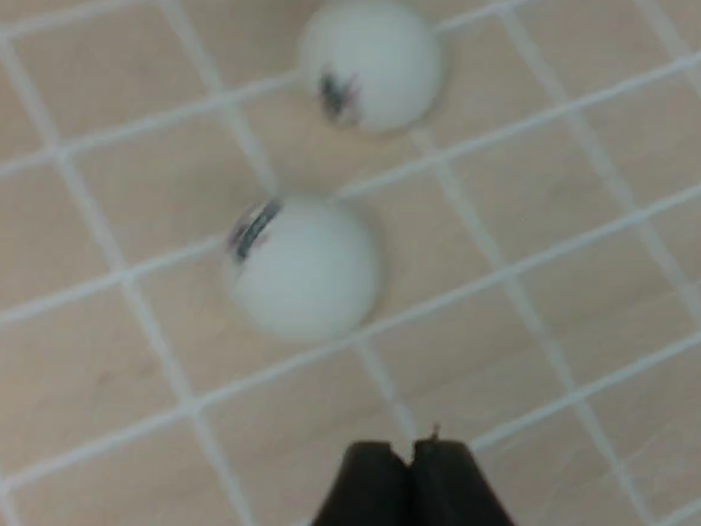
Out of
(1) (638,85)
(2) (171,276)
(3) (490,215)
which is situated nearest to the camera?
(2) (171,276)

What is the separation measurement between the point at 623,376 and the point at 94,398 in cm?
14.5

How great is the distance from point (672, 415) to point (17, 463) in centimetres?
17.5

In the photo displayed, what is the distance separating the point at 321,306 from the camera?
257 mm

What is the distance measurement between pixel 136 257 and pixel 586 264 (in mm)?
129

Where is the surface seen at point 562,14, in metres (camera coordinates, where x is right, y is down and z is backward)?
(0.069, -0.081, -0.351)

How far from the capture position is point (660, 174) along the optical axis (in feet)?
1.09

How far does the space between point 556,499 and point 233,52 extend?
158 millimetres

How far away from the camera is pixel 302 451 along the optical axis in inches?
10.97

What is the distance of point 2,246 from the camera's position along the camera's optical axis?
0.933ft

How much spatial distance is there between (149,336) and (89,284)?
0.068 feet

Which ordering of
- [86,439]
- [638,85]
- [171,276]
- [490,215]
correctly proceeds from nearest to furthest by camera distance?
1. [86,439]
2. [171,276]
3. [490,215]
4. [638,85]

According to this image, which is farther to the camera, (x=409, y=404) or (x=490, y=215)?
(x=490, y=215)

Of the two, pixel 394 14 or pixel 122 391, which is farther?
pixel 394 14

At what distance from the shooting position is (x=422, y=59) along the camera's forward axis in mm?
294

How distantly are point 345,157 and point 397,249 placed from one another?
0.105 feet

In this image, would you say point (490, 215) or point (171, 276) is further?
point (490, 215)

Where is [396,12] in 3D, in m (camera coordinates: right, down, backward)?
(0.013, -0.071, -0.305)

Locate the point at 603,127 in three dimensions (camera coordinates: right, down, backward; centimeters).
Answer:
(7.9, -4.2, -33.6)

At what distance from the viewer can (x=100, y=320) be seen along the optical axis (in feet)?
0.92

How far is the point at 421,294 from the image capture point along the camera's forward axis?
0.991ft

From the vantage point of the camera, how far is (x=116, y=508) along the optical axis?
264mm

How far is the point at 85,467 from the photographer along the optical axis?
0.875 feet
